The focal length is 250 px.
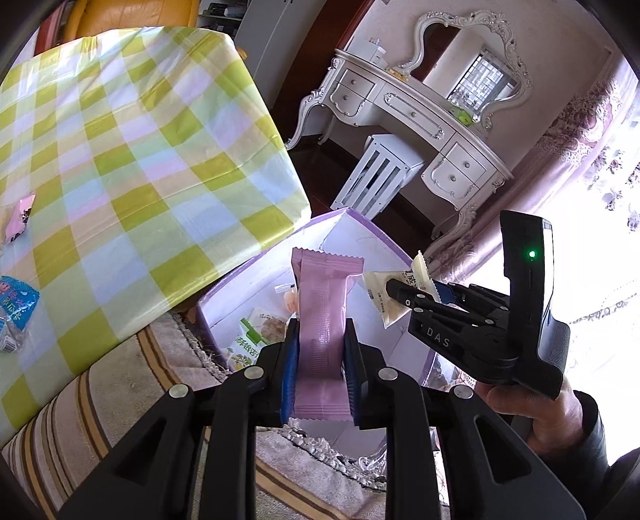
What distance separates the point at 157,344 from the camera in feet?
0.494

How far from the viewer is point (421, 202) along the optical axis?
5.419ft

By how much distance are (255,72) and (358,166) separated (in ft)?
4.432

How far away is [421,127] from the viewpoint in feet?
3.366

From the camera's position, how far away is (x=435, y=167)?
3.535ft

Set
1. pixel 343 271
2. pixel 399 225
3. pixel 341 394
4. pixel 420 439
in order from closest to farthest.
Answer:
pixel 420 439
pixel 341 394
pixel 343 271
pixel 399 225

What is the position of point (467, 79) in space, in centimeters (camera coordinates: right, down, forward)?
(249.3, -320.0, 272.4)

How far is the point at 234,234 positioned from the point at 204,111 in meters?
0.210

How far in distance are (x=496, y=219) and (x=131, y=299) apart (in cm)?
124.2

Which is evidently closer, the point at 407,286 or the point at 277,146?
the point at 407,286

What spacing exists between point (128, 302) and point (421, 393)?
0.209 m

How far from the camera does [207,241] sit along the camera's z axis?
0.222 meters

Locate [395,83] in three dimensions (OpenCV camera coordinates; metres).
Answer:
(0.376, -0.920, 0.948)

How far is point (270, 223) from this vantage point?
27.0cm

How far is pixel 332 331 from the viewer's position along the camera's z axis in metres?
0.110

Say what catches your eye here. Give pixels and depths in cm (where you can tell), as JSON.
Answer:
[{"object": "blue packet", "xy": [16, 312]}, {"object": "pink wafer-style packet", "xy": [326, 312], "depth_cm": 11.4}, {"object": "small pink wrapper", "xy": [20, 216]}]

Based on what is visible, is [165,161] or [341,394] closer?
[341,394]

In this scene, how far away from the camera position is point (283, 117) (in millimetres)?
1461
